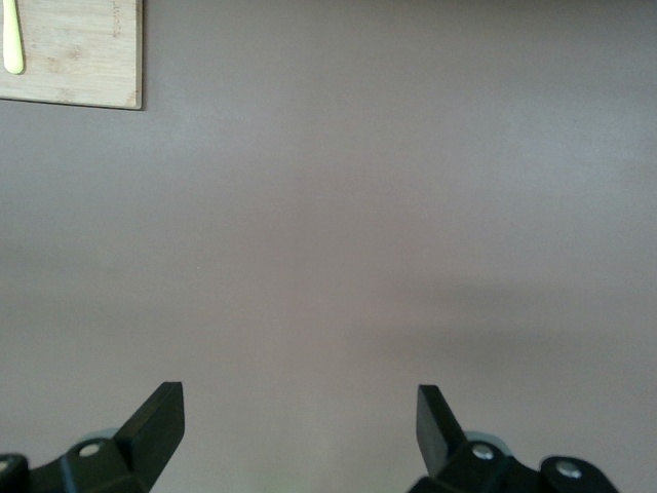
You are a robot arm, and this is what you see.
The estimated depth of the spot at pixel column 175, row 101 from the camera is 54.9 centimeters.
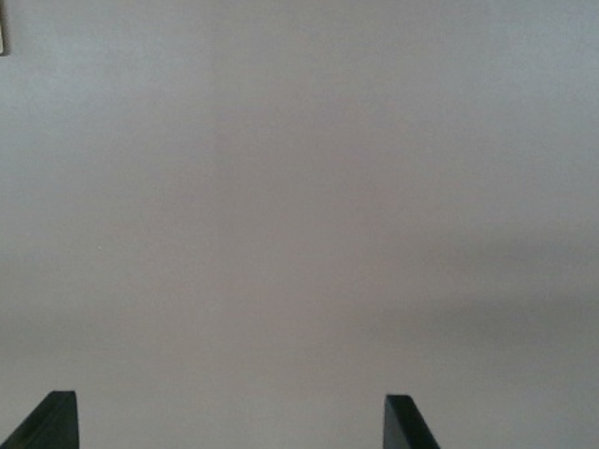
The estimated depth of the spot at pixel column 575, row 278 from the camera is 59.9 centimeters.
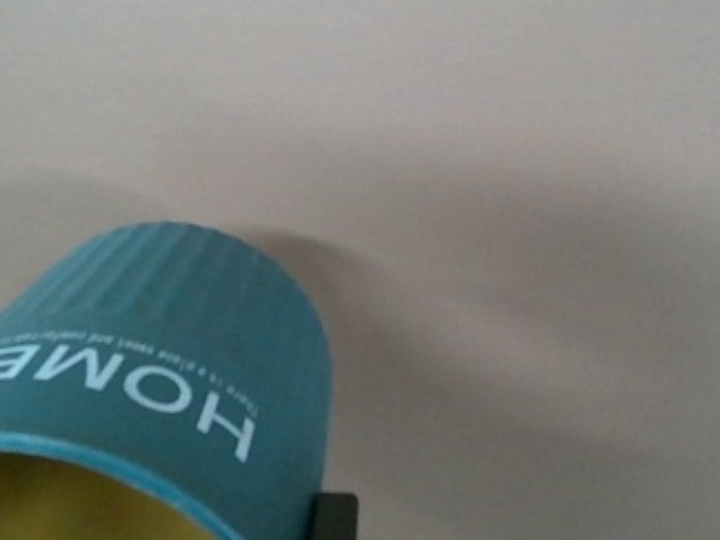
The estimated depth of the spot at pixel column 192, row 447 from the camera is 12.6 centimeters.
